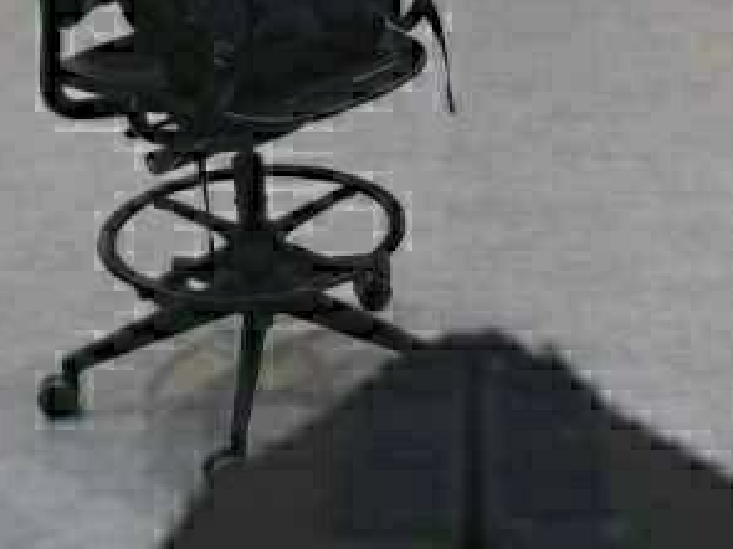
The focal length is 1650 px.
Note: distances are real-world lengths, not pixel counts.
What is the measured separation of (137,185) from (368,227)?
1.776ft

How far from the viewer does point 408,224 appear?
9.982ft

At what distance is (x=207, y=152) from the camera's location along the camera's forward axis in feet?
7.53

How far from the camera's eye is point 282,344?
2693mm

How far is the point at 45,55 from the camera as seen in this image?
2286 mm

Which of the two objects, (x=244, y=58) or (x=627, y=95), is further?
(x=627, y=95)

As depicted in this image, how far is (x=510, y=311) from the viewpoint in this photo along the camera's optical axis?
2.71m

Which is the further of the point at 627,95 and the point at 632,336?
the point at 627,95

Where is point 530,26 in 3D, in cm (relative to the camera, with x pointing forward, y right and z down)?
(403.9, 40.3, -61.3)

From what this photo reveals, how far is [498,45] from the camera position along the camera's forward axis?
12.853ft

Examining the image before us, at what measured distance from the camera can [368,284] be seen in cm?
273.4

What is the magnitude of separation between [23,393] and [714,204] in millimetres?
1306

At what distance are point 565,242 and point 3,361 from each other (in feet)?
3.26

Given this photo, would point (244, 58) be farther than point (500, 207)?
No

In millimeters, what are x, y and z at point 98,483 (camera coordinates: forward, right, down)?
(2364, -380, 297)

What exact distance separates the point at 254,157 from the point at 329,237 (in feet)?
1.98

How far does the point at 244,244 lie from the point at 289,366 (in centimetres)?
25.7

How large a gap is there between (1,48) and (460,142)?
133.2cm

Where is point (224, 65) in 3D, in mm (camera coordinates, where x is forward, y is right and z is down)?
(2141, -181, -269)

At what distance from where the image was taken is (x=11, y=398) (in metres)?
2.59

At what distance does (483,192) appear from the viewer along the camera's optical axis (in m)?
3.15
